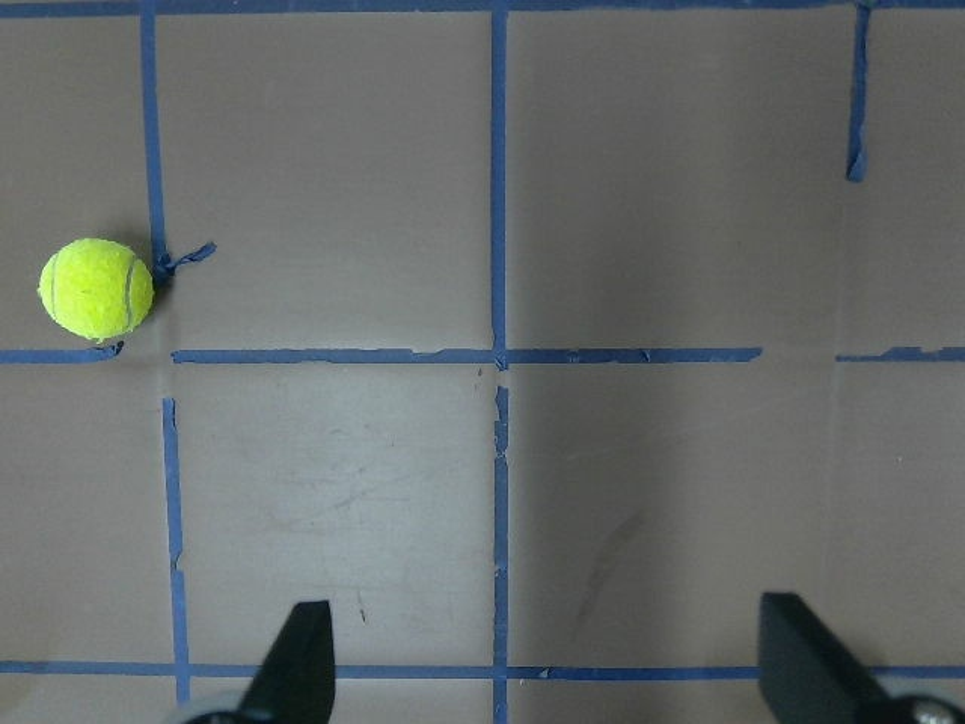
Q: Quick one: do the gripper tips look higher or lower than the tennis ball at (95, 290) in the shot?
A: lower
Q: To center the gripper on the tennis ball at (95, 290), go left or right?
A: left
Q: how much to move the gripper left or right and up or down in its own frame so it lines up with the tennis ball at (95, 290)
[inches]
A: left by 10.3 in, up by 2.8 in
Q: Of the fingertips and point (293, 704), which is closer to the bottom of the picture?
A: point (293, 704)
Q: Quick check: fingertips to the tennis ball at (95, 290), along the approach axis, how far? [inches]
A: approximately 11.4 in
